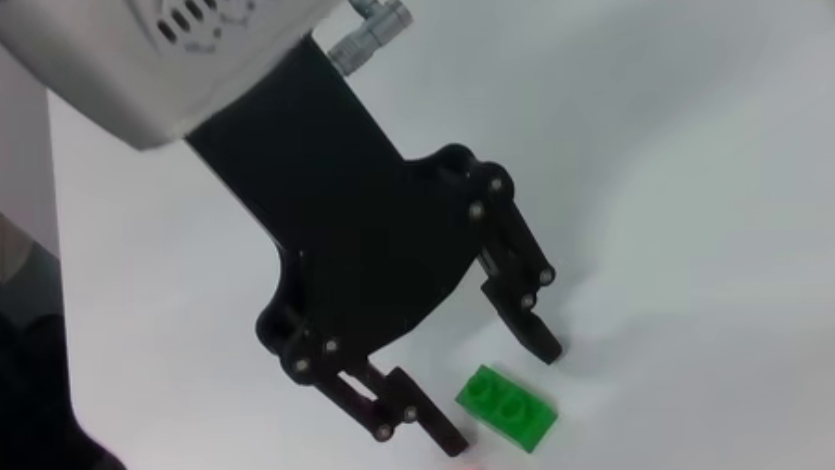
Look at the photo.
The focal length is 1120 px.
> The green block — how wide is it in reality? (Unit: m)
0.018 metres or so.
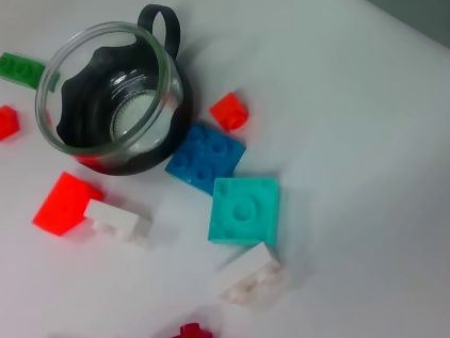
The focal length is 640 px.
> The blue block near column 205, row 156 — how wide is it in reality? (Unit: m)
0.032 metres or so.
